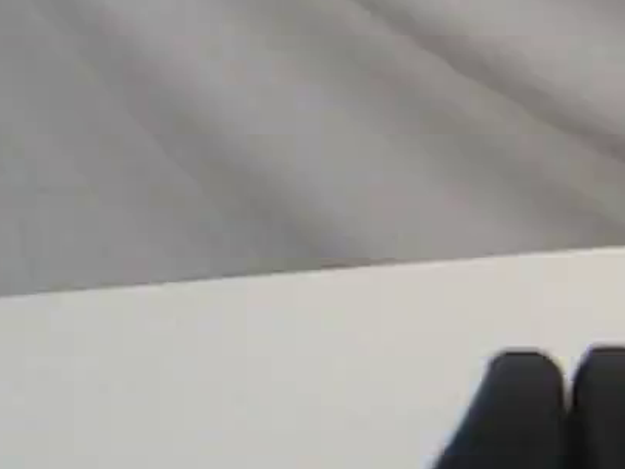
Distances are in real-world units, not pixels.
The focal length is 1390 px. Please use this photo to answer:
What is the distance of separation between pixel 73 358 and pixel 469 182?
0.66 meters

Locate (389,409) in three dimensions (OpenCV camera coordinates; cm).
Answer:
(3.3, 7.4, 59.8)

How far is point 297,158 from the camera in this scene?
1300mm

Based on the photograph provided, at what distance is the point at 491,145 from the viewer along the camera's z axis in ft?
4.19

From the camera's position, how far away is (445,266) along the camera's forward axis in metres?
0.72

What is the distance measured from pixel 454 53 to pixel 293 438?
69.9 cm

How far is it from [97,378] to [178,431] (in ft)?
0.25

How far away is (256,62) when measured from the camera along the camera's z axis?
1264mm

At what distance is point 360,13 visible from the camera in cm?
123.3

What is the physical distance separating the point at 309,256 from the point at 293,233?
0.089ft

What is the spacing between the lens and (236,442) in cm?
59.8

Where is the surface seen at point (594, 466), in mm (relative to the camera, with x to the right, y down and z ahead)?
(19, 16, 93)

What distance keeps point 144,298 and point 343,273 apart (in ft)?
0.34

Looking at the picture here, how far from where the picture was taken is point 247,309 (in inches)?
28.18

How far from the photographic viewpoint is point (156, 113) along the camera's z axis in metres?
1.30

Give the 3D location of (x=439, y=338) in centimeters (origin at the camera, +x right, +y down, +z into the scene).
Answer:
(5.8, 4.8, 64.8)

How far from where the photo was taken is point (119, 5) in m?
1.26
